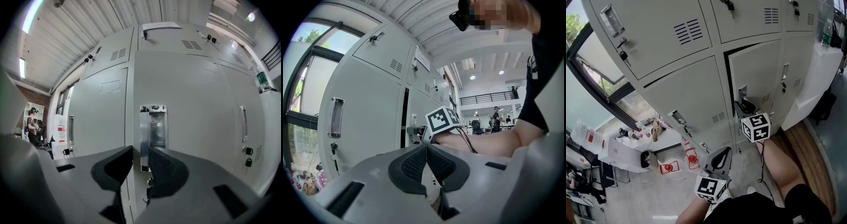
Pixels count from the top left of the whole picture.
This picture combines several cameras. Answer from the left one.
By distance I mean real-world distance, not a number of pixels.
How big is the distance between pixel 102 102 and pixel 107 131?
8.4cm

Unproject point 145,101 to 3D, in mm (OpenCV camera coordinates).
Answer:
(10, -20, 129)

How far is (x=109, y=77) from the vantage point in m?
0.195

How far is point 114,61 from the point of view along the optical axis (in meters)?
0.215

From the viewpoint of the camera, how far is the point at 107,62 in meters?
0.226

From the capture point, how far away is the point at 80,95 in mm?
209

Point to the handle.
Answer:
(152, 131)

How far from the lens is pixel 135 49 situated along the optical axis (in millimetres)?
204

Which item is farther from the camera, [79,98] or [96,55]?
[96,55]

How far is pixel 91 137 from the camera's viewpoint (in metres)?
0.165

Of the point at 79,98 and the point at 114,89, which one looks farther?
the point at 79,98

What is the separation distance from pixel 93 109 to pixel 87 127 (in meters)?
0.059

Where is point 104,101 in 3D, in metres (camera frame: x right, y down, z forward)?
(-0.101, -0.029, 0.179)

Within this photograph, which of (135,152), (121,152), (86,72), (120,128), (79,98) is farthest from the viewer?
(86,72)

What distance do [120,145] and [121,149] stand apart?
2.39 inches

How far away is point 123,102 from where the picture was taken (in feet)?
0.547

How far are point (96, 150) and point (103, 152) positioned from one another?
129 mm

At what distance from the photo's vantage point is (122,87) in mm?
176
